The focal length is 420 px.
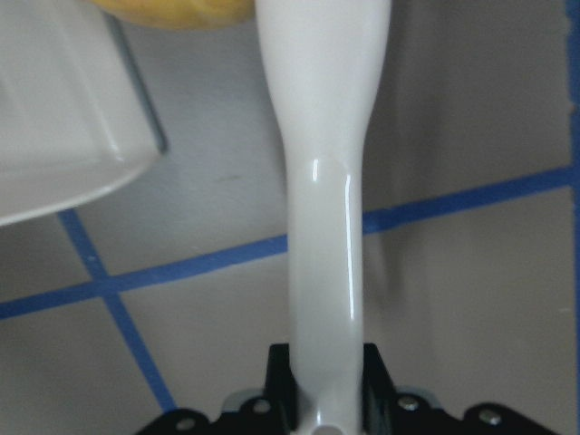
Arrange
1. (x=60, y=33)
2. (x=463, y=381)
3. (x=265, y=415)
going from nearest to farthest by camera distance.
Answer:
(x=265, y=415) → (x=60, y=33) → (x=463, y=381)

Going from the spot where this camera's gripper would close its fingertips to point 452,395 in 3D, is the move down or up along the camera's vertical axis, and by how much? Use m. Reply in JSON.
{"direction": "down", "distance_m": 0.046}

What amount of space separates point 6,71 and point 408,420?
20.3 cm

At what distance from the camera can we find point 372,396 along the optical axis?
4.97 inches

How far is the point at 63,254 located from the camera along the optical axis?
0.703 feet

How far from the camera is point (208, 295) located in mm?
222

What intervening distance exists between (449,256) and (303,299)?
0.108 meters

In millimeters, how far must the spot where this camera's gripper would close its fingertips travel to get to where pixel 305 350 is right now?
35

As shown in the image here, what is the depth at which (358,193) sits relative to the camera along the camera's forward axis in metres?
0.129

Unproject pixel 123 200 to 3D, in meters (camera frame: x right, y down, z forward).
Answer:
(-0.083, -0.007, 0.202)

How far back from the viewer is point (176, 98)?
0.595 ft

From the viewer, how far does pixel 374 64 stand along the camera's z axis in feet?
0.409

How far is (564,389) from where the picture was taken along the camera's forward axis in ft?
0.789

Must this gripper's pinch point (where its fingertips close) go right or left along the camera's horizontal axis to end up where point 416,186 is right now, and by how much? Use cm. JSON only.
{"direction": "right", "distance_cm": 4.5}

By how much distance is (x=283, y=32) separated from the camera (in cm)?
12.1

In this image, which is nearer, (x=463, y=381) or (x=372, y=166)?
(x=372, y=166)

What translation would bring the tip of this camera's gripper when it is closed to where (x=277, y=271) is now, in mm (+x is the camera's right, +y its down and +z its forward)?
(-20, -31, 55)

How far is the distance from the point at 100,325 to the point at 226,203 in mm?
105

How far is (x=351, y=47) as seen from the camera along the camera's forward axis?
119 millimetres

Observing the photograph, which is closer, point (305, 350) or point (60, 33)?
point (305, 350)

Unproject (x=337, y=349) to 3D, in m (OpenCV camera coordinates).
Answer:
(0.013, 0.042, 0.130)

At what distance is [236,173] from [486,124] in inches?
4.46

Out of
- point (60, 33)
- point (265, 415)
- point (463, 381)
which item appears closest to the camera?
point (265, 415)

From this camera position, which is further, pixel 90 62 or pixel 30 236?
pixel 30 236

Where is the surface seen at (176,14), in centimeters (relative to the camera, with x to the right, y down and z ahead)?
(-3.9, -6.6, 13.6)

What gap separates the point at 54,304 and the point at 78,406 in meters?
0.076
